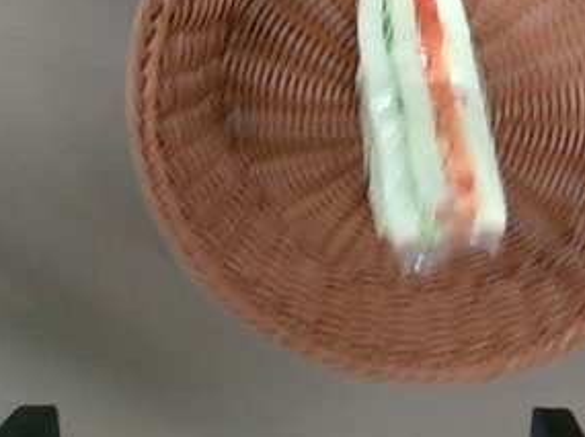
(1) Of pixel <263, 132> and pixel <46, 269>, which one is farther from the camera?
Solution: Pixel <46, 269> is the farther one.
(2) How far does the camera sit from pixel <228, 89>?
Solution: Approximately 43.6 centimeters.
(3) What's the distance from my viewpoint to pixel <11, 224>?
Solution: The camera is 50.3 centimeters from pixel <11, 224>.
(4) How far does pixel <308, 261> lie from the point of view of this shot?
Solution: Pixel <308, 261> sits about 46.2 centimeters away.
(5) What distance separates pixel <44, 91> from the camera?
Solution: 46.5 centimeters or so.
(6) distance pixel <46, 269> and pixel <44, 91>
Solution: About 11.5 centimeters.
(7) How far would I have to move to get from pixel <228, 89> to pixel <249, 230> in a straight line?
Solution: My estimate is 7.9 centimeters.
